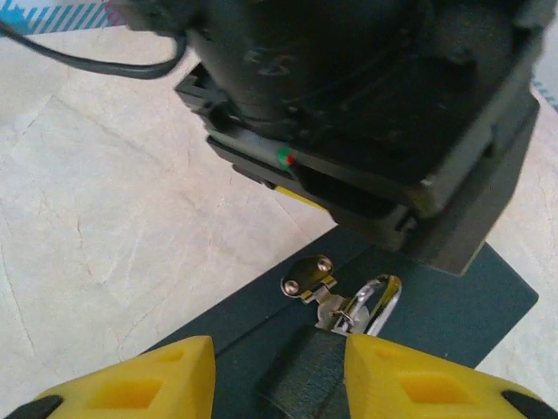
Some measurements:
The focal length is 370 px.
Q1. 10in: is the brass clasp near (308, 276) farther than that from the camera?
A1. no

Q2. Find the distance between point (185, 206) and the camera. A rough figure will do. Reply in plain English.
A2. Roughly 12in from the viewpoint.

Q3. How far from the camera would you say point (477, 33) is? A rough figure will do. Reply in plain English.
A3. 3in.

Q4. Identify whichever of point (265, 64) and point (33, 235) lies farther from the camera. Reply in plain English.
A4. It would be point (33, 235).

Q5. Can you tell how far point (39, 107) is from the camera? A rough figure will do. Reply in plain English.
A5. Its depth is about 13in.

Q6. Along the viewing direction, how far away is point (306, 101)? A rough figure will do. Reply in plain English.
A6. Point (306, 101) sits about 3in away.

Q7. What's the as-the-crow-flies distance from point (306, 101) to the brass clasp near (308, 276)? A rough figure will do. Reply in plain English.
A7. My estimate is 3in.

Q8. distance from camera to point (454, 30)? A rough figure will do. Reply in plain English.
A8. Looks like 3in.

